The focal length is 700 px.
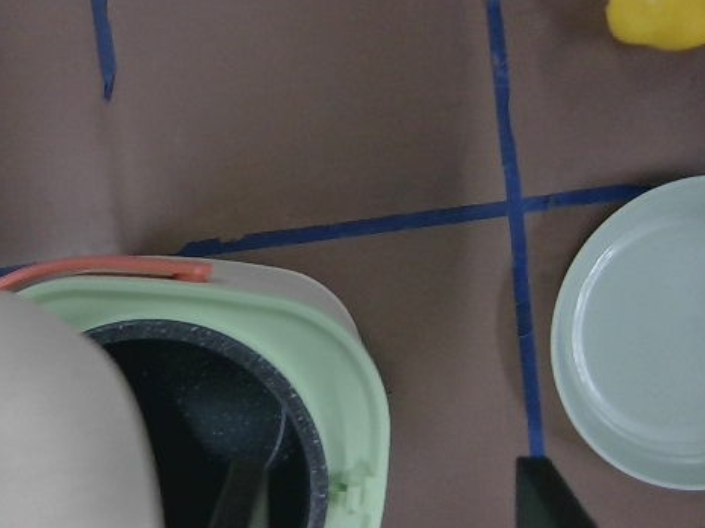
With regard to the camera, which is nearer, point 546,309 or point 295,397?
point 295,397

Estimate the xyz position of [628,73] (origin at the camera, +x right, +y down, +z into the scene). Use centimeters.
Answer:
(17.6, -12.2, 44.3)

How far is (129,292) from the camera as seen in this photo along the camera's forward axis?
28.5 cm

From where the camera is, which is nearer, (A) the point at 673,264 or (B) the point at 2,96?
(B) the point at 2,96

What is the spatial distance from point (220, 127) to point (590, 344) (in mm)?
274

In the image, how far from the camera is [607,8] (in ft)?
1.353

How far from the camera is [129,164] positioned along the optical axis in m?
0.434

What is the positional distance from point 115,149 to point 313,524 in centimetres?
26.7

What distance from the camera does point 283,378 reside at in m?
0.274

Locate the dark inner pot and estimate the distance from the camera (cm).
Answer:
(206, 409), 35.2 cm

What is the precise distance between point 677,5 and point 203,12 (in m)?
0.279

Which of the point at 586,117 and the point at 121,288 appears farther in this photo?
the point at 586,117

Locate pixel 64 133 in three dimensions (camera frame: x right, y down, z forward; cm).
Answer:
(-17.9, -8.1, 43.0)

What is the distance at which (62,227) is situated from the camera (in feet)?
1.434

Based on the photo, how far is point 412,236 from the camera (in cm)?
45.0

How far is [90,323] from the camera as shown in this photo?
0.939ft

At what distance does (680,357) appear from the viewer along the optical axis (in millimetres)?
464

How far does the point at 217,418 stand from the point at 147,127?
0.624 feet
